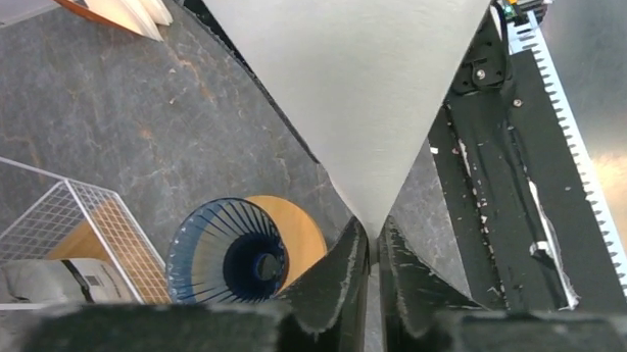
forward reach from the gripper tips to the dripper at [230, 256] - 103 mm.
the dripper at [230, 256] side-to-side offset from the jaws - Left: 125 mm.
